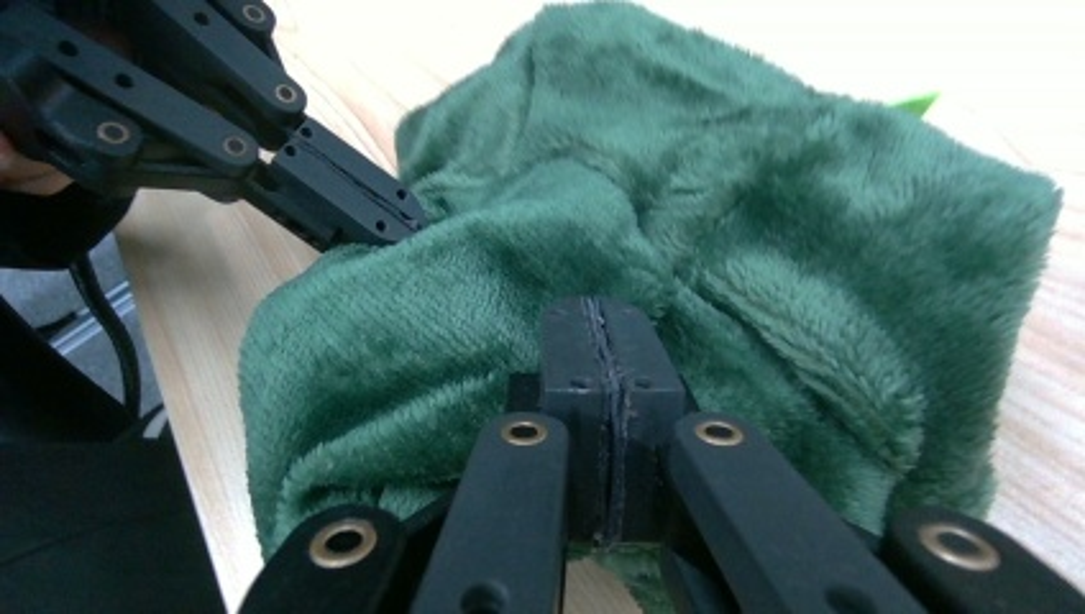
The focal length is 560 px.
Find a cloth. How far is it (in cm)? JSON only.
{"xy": [771, 231], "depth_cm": 11.4}
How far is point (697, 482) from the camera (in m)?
0.06
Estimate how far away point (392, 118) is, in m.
0.24
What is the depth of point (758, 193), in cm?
11.4
